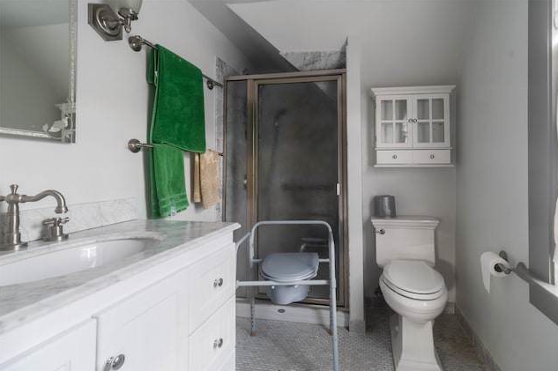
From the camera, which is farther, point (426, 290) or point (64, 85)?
point (426, 290)

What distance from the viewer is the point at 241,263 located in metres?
2.42

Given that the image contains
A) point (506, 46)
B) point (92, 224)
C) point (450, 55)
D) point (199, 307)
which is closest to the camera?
point (199, 307)

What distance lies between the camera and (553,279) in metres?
1.11

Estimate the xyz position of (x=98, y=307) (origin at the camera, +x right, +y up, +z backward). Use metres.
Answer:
(-0.37, -0.25, -0.60)

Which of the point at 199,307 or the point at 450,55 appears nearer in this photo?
the point at 199,307

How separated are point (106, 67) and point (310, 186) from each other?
4.91 feet

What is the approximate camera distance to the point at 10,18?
933 mm

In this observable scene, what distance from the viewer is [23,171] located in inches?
38.1

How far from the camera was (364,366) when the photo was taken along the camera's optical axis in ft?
5.58

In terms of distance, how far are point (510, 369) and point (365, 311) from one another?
104 centimetres

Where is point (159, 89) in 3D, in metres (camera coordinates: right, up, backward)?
(-0.63, 0.51, -1.54)

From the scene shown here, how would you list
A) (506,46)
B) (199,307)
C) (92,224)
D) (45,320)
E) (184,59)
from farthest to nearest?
(184,59) → (506,46) → (92,224) → (199,307) → (45,320)

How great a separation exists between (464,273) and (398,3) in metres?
1.96

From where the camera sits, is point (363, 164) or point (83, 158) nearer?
point (83, 158)

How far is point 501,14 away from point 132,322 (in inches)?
84.7

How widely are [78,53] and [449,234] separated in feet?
8.73

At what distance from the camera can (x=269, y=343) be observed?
6.40ft

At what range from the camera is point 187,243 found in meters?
0.89

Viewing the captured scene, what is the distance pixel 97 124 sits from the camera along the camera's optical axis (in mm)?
1268

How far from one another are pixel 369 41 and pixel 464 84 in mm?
755

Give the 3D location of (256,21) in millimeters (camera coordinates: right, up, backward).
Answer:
(-163, 1215, -2171)

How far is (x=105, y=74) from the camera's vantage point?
1.30 meters
